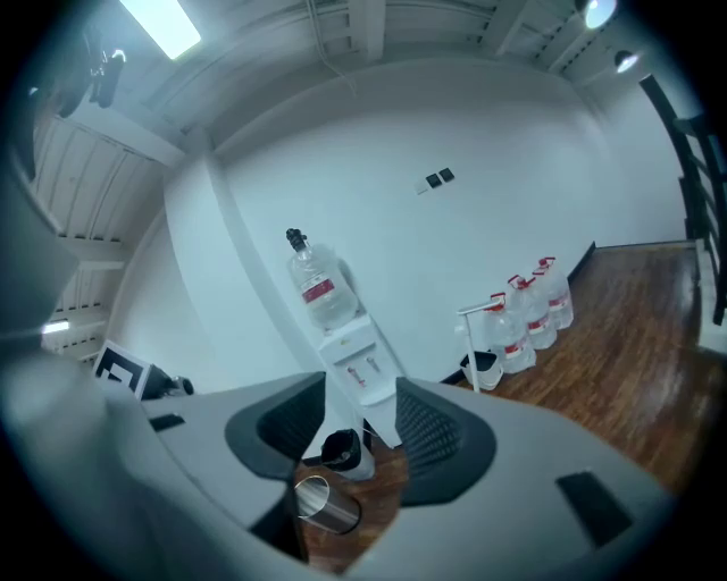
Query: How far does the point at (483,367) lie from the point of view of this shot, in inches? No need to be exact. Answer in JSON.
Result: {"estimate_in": 36}
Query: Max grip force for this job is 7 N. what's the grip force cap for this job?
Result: The grip force is capped at 7 N.
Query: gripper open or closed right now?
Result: It's open
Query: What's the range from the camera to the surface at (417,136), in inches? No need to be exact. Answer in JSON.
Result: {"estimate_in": 39}
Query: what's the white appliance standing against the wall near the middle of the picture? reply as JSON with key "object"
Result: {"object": "water dispenser"}
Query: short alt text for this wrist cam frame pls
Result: Gripper facing a white-walled room with wood flooring
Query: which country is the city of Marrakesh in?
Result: Marrakesh is in Morocco.
